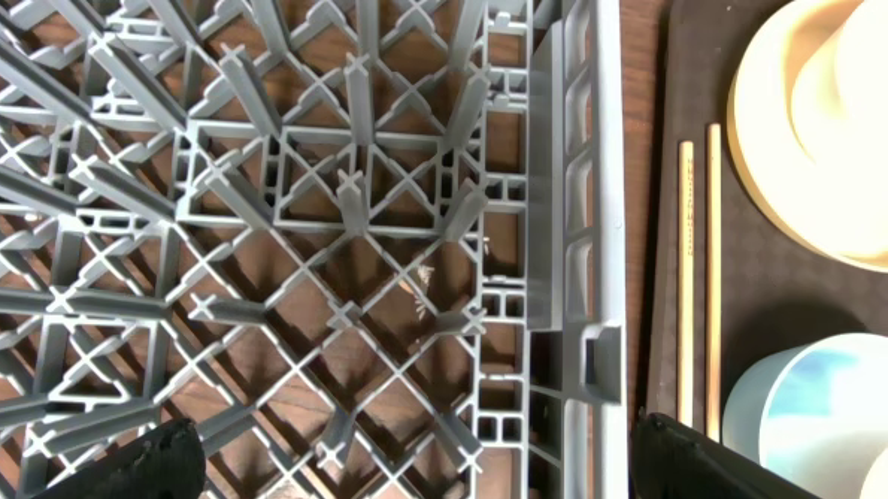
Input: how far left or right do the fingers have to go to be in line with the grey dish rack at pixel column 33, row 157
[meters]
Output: From here, 0.214 m left.
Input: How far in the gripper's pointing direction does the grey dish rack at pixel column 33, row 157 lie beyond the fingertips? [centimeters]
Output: Looks like 19.9 cm.
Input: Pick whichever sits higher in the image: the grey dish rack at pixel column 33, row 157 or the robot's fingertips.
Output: In the image, the grey dish rack at pixel column 33, row 157 appears higher than the robot's fingertips.
